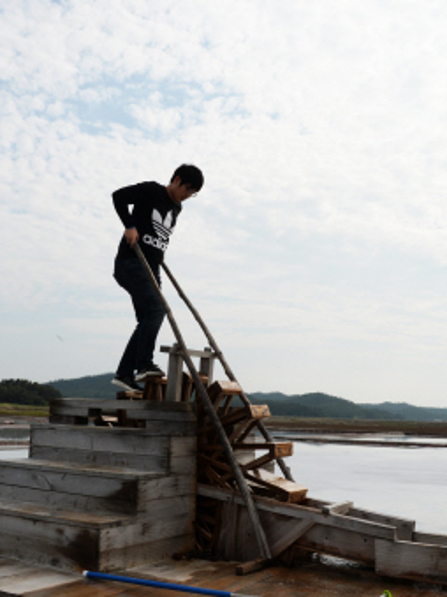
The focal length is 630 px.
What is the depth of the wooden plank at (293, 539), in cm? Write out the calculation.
Edge pixels: (272, 558), (313, 522)
Physical size: about 38.5 cm
Size in pixels = sqrt((313 - 272)^2 + (558 - 522)^2) = 55 px
Distance from the camera = focal length * physical size / size in pixels = 630 * 38.5 / 55 = 441.0 cm
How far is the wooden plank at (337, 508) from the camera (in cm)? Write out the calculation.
Edge pixels: (322, 511), (353, 506)
Physical size: about 22.6 cm
Size in pixels = sqrt((353 - 322)^2 + (511 - 506)^2) = 31 px
Distance from the camera = focal length * physical size / size in pixels = 630 * 22.6 / 31 = 459.3 cm
